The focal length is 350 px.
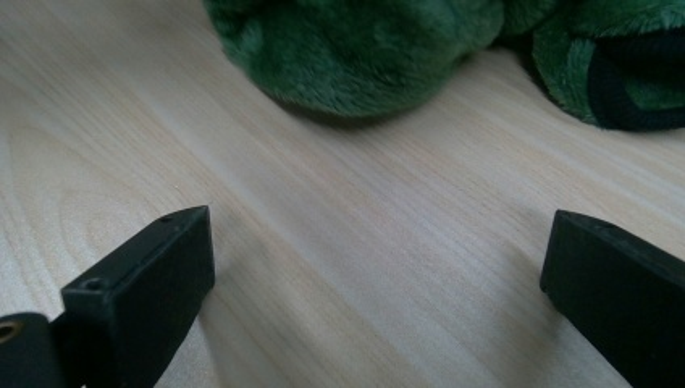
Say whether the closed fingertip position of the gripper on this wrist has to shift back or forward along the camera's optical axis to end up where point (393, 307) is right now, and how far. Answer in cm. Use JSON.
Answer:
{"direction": "back", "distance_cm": 1.8}

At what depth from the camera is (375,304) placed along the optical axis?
95 mm

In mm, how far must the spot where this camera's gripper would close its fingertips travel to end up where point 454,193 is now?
28

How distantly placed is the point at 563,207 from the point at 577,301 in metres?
0.045

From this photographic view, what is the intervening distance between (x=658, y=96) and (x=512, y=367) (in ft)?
0.341

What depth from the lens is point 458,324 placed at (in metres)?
0.093

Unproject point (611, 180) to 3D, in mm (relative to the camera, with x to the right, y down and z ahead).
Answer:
(87, -4, 113)

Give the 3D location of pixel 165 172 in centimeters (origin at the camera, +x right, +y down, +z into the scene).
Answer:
(-5.8, -0.7, 11.5)

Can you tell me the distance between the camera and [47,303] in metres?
0.096

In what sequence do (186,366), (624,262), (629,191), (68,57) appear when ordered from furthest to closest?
1. (68,57)
2. (629,191)
3. (186,366)
4. (624,262)

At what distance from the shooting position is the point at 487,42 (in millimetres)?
125

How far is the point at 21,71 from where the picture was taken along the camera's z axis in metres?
0.137

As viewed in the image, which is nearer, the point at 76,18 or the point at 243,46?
the point at 243,46

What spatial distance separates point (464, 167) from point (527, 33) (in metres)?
0.066

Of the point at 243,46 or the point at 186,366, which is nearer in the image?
the point at 186,366

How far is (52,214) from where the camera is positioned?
4.25 inches

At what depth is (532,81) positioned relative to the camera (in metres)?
0.133

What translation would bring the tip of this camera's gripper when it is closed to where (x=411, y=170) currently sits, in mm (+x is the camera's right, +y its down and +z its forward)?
(14, -14, 2)

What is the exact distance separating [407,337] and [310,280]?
3.0 centimetres

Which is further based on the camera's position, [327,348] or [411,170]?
[411,170]

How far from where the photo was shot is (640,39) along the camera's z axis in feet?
0.354

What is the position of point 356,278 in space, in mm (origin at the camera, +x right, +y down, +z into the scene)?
(4, 24, 98)

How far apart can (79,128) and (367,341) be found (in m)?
0.121

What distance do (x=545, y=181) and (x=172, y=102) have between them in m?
0.132

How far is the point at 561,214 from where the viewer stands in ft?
0.252

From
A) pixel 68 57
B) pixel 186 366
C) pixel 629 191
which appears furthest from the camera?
pixel 68 57

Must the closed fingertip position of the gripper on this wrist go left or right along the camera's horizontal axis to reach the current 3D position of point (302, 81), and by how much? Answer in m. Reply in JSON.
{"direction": "left", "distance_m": 0.021}
